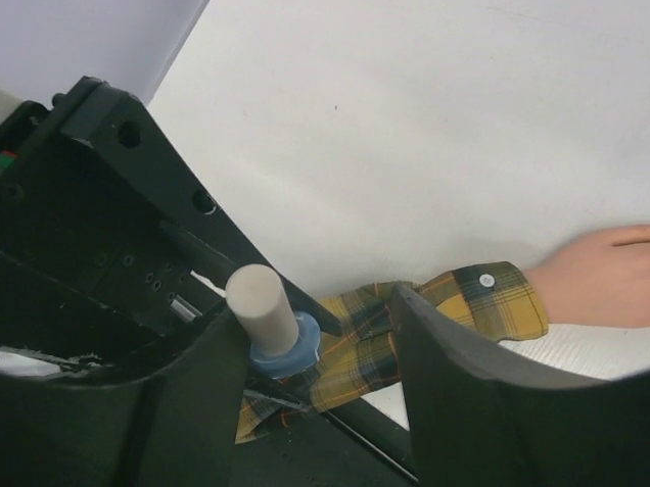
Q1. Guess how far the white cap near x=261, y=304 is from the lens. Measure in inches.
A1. 4.1 inches

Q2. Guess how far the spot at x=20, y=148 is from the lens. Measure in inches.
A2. 4.1 inches

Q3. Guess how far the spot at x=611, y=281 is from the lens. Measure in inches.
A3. 12.8 inches

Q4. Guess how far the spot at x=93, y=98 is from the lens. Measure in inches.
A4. 4.4 inches

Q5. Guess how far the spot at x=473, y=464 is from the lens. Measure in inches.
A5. 2.7 inches

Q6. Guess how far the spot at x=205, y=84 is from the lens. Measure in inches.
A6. 22.6 inches

